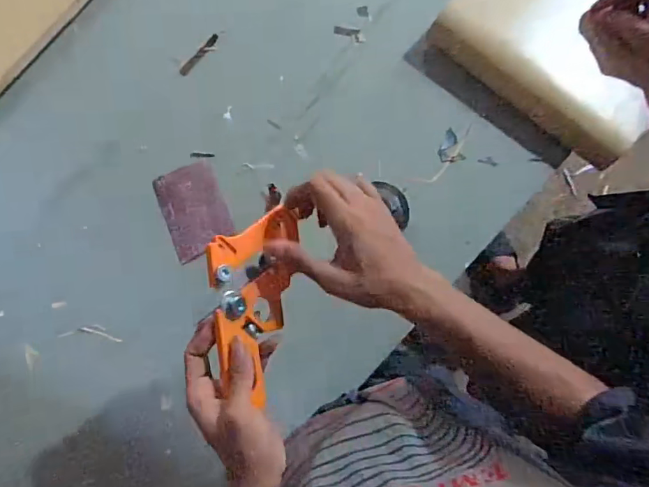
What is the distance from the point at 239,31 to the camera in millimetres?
728

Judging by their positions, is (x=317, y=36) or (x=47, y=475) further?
(x=317, y=36)

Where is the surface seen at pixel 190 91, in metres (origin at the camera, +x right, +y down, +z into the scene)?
(-0.195, -0.217, 0.707)

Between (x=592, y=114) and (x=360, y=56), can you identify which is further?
(x=360, y=56)

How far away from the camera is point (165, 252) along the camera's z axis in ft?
2.234

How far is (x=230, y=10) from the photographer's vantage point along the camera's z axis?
0.736 metres

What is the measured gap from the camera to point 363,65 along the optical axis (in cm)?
73.2

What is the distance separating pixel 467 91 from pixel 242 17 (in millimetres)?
340

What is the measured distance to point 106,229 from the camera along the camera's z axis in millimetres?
658

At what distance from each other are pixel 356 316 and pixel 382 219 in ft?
1.098

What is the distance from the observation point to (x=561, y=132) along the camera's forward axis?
68.3 cm

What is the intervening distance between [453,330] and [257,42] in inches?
20.52

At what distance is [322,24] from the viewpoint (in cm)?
73.9

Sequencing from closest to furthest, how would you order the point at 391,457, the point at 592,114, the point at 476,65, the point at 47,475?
1. the point at 391,457
2. the point at 47,475
3. the point at 592,114
4. the point at 476,65

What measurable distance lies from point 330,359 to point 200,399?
38.3 cm

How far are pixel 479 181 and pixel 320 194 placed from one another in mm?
377

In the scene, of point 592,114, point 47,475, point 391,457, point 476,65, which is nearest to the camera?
point 391,457

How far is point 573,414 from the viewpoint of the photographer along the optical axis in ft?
1.291

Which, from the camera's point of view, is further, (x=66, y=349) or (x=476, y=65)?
(x=476, y=65)

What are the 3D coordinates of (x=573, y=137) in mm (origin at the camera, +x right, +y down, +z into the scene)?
(312, -131, 676)

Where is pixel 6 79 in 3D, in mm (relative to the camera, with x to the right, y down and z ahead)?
(-455, -233, 675)

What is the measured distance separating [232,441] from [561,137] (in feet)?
1.872

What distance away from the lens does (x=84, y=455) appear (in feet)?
1.951
